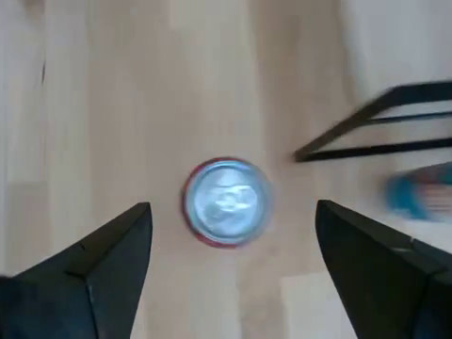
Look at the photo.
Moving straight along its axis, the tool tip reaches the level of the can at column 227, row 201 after 9.0 centimeters.
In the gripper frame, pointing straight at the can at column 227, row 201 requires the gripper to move down.
